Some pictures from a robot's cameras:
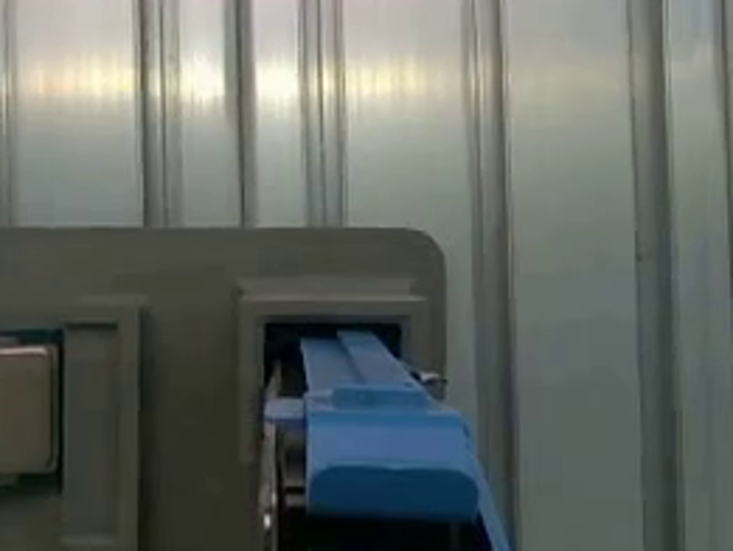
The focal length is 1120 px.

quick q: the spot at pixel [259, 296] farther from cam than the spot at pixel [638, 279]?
No
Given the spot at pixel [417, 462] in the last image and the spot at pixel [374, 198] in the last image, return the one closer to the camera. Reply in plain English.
Looking at the spot at pixel [417, 462] in the last image and the spot at pixel [374, 198] in the last image, the camera sits closer to the spot at pixel [417, 462] in the last image.
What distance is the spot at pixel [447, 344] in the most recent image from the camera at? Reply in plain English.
Looking through the camera, the spot at pixel [447, 344] in the most recent image is about 27.5 centimeters away.
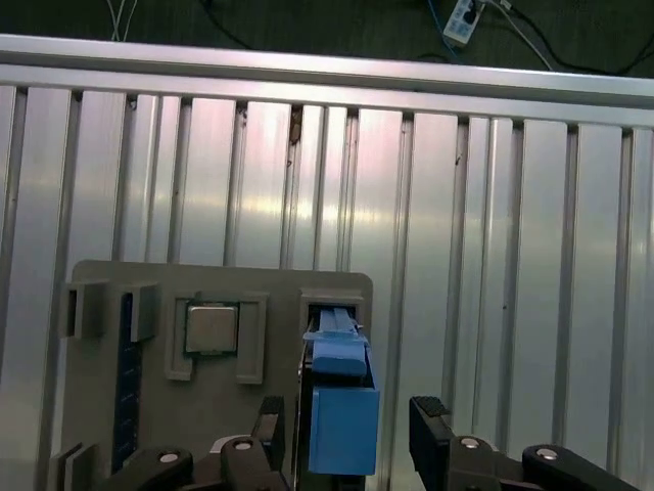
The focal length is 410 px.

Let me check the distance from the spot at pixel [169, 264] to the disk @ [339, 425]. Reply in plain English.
A straight line from the spot at pixel [169, 264] to the disk @ [339, 425] would be 19.5 centimeters long.
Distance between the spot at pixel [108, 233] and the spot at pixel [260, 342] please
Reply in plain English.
From the spot at pixel [108, 233] to the spot at pixel [260, 342] it is 13.4 centimeters.
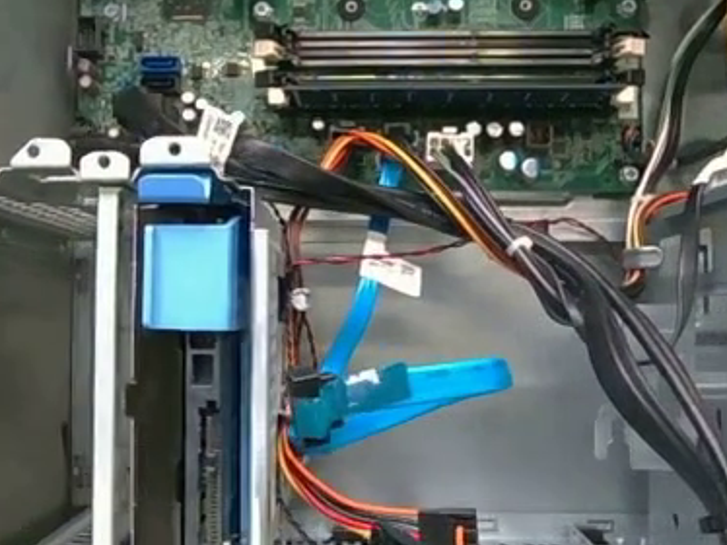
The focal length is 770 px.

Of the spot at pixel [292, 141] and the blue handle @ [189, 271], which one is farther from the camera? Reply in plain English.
Looking at the blue handle @ [189, 271] and the spot at pixel [292, 141], the one further back is the spot at pixel [292, 141].
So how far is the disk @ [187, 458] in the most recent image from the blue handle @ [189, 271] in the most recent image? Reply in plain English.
Going straight from the disk @ [187, 458] in the most recent image to the blue handle @ [189, 271] in the most recent image covers 4.7 centimeters.
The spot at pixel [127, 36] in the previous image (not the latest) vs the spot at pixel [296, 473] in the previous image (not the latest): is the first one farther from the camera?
Yes
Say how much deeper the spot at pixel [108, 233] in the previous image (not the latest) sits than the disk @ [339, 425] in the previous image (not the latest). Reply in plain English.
The camera's distance to the spot at pixel [108, 233] in the previous image (not the latest) is greater than its distance to the disk @ [339, 425] in the previous image (not the latest) by 16.3 centimeters.
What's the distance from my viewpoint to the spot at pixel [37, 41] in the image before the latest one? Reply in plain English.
The depth of the spot at pixel [37, 41] in the image before the latest one is 29.1 centimeters.
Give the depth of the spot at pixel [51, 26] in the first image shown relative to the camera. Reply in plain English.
The range from the camera to the spot at pixel [51, 26] in the first image shown is 26.6 centimeters.
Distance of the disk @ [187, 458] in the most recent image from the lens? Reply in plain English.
The disk @ [187, 458] in the most recent image sits 19.1 centimeters from the camera.
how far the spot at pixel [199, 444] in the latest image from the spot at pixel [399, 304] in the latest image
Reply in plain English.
The estimated distance from the spot at pixel [399, 304] in the latest image to the spot at pixel [199, 444] in the latest image is 17.0 centimeters.
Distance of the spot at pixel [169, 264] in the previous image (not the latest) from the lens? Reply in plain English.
In camera coordinates, the spot at pixel [169, 264] in the previous image (not the latest) has a depth of 27.8 centimeters.
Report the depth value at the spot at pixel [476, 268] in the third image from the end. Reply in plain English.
Looking through the camera, the spot at pixel [476, 268] in the third image from the end is about 27.7 centimeters away.
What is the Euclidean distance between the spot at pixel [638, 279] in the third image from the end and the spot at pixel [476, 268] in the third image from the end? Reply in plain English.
The spot at pixel [638, 279] in the third image from the end and the spot at pixel [476, 268] in the third image from the end sit about 4.1 centimeters from each other.
